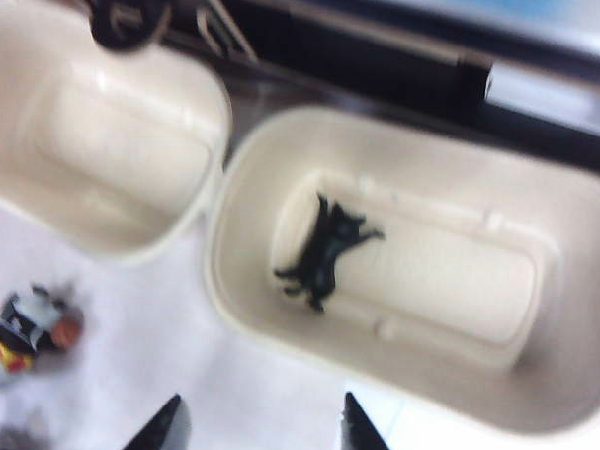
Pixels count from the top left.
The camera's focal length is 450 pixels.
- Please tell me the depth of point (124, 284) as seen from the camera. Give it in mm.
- 276 mm
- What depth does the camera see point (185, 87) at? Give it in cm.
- 25.8 cm
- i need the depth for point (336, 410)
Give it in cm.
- 23.7 cm
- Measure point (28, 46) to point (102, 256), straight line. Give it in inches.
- 5.9 in
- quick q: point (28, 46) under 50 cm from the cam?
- yep
